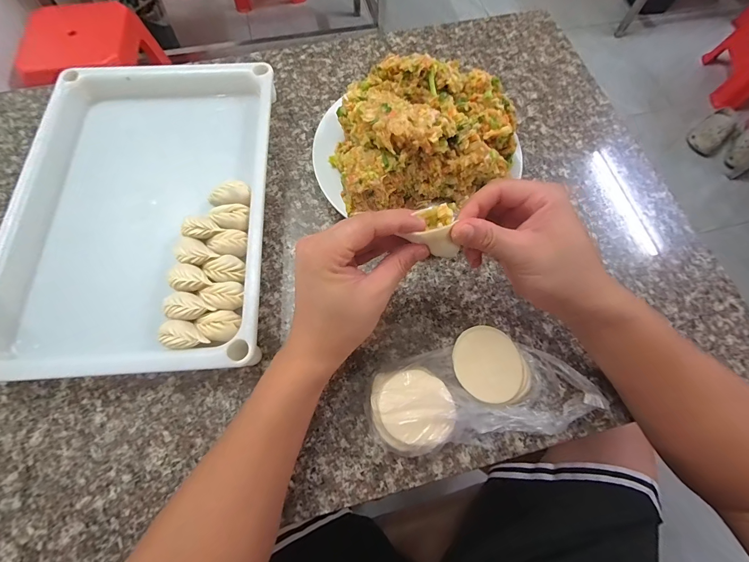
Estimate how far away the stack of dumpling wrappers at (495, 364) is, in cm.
32.9
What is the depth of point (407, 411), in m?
0.288
